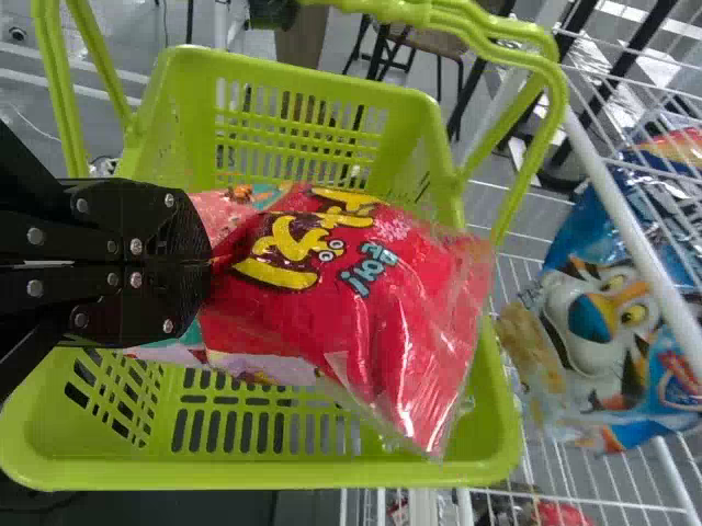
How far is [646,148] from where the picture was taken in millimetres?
434

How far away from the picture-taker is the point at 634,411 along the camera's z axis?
384 mm

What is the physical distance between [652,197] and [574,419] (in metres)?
0.233

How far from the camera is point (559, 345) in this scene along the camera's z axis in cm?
45.4

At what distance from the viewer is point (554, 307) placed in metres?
0.470

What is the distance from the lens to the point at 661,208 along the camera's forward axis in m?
0.404

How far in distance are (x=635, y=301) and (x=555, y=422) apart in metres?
0.154

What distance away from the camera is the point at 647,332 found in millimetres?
382

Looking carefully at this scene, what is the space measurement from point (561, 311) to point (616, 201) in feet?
0.719

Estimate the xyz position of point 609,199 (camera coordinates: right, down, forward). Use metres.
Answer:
(0.163, -0.039, 0.275)

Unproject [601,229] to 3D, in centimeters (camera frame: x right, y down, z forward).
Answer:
(25.4, -3.2, 44.4)

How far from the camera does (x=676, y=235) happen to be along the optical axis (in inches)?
15.28

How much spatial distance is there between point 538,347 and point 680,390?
146 millimetres

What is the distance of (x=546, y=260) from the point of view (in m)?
0.510

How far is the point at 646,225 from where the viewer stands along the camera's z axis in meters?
0.411

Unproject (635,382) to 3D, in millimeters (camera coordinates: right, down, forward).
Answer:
(249, 109, 381)
